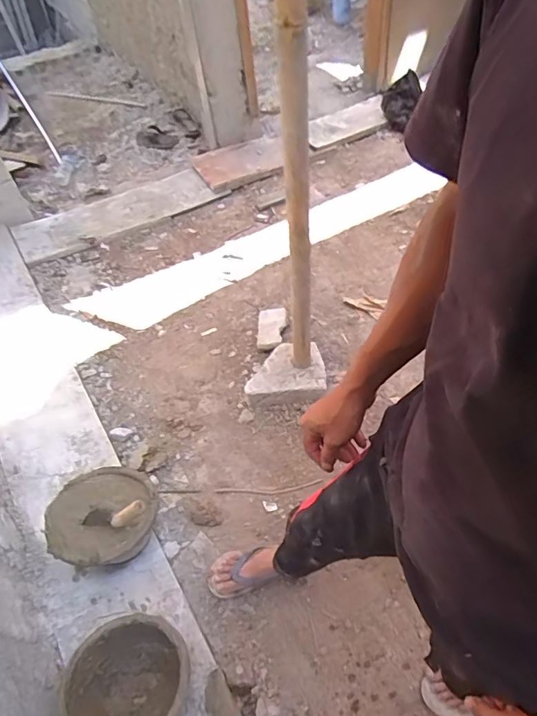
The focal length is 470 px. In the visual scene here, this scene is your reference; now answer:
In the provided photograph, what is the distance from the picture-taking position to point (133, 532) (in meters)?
1.14

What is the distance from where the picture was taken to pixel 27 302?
201.0 cm

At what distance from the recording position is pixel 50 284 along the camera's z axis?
2044 millimetres

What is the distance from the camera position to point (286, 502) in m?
1.34

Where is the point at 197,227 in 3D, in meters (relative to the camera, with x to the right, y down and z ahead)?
(-0.309, -0.578, 2.277)

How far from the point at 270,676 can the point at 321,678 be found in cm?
12.4

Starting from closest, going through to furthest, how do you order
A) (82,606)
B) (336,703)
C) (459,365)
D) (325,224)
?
(459,365), (336,703), (82,606), (325,224)

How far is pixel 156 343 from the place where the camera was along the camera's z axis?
5.979 feet

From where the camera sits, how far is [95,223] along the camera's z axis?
2.30 meters

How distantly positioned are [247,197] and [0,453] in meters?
1.49

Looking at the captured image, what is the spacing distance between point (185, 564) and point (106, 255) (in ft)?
4.71

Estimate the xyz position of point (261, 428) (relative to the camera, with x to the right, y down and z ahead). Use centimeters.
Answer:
(-1.5, 24.0, 151.0)

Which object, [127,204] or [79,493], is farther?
[127,204]

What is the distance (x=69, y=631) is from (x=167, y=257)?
1.50 metres

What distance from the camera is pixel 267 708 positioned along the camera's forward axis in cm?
102.6

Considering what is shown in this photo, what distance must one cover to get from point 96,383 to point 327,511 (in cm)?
120.8

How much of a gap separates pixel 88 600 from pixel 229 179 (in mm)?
1887

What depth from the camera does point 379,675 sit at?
3.454 ft

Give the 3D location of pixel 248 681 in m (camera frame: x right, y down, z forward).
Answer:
(-0.043, 0.774, 1.063)

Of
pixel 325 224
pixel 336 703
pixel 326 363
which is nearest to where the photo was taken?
pixel 336 703

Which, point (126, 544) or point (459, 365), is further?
point (126, 544)

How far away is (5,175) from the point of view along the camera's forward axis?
231.2 centimetres

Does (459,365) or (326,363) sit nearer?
(459,365)
